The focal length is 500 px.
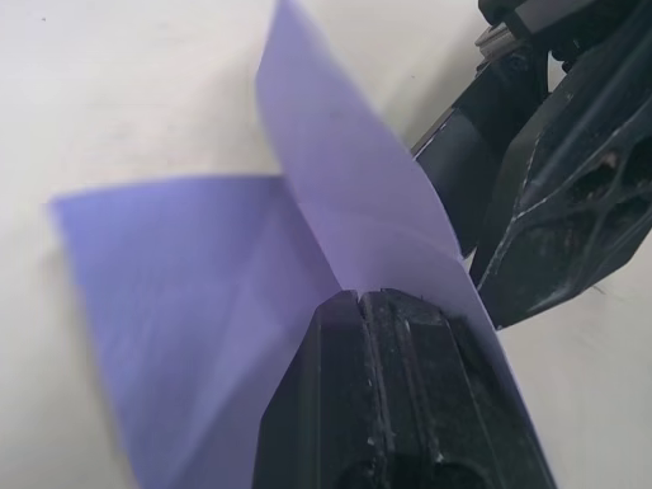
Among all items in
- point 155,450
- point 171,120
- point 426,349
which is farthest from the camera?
point 171,120

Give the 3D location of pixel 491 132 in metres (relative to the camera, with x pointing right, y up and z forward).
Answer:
(0.043, 0.029, 0.129)

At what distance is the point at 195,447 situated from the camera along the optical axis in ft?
0.297

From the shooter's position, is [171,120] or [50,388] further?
[171,120]

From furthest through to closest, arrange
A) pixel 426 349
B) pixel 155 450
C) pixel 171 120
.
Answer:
pixel 171 120, pixel 155 450, pixel 426 349

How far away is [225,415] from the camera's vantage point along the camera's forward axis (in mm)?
95

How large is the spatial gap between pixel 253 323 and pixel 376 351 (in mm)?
48

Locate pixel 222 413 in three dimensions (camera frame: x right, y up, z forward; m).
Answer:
(-0.020, -0.032, 0.095)

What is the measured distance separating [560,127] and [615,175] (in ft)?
0.039

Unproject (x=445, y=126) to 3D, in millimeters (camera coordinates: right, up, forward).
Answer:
(30, 30, 126)

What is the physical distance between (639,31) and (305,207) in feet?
0.242

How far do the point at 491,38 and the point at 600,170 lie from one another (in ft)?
0.204

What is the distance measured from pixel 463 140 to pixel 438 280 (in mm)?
58

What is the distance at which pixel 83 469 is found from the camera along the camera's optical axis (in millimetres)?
91

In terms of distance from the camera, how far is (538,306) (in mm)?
86

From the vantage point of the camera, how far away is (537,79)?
0.125 m

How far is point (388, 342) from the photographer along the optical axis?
0.219ft

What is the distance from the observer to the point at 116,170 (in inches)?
5.28

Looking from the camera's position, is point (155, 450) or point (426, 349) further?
point (155, 450)

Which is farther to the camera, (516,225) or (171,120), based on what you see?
(171,120)

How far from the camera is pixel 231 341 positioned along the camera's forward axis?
0.104 m

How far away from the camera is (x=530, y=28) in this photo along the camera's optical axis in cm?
11.7

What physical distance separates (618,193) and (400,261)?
37mm
